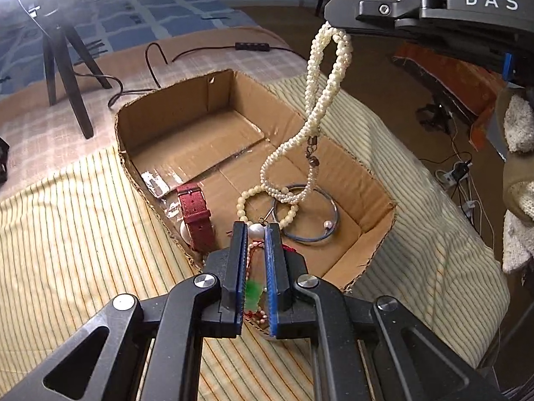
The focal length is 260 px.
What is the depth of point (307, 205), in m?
0.272
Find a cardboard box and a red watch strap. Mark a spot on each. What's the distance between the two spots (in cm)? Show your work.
Cardboard box: at (210, 130), depth ≈ 32.0 cm
Red watch strap: at (191, 197), depth ≈ 19.8 cm
Difference in the image plane ≈ 6.8 cm
Depth difference = 32.0 − 19.8 = 12.2 cm
Total distance = √(difference in the image plane² + depth difference²) = √(6.8² + 12.2²) = 14.0 cm
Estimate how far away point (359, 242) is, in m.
0.242
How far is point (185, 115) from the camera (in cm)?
31.4
